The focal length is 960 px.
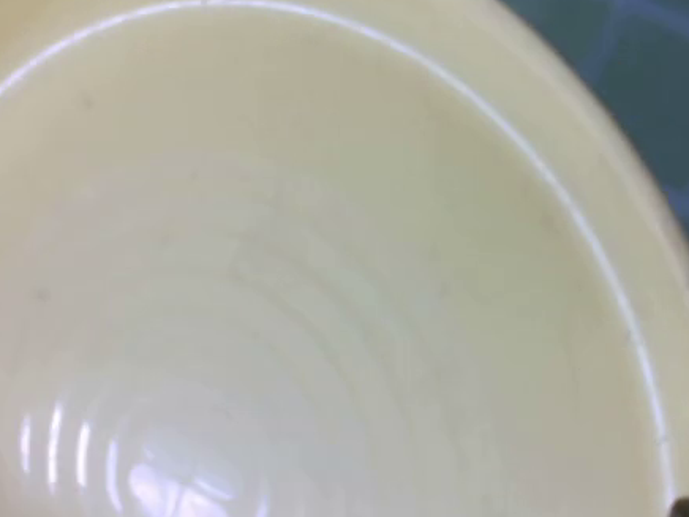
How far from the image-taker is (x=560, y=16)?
31.0 cm

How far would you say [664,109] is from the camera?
284 mm

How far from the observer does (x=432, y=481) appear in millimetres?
161

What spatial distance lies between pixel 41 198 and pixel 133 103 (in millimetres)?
30

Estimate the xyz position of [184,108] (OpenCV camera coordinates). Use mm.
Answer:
(-31, -29, 187)

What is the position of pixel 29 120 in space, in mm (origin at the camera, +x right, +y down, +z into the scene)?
(-66, -28, 204)

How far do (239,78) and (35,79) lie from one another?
0.050m

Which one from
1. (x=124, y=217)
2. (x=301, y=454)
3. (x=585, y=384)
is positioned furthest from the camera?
(x=124, y=217)

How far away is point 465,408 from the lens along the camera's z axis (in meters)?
0.159

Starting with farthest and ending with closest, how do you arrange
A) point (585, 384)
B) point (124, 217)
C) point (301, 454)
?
point (124, 217)
point (301, 454)
point (585, 384)

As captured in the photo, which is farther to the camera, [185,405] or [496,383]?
[185,405]

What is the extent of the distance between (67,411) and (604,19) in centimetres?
20.1

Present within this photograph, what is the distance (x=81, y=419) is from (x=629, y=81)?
7.49 inches

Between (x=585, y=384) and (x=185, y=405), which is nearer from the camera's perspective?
(x=585, y=384)

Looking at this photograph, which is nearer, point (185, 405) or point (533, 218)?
point (533, 218)

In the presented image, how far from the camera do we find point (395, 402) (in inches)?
6.46

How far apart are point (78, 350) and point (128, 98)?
2.05 inches

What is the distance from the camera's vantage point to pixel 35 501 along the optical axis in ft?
0.654

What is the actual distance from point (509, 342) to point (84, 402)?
90mm

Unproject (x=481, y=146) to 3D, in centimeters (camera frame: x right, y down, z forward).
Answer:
(2.3, -1.9, 16.1)

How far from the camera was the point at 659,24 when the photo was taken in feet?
0.949

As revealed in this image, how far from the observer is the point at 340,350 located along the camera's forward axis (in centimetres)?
17.0

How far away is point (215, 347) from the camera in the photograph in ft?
0.599
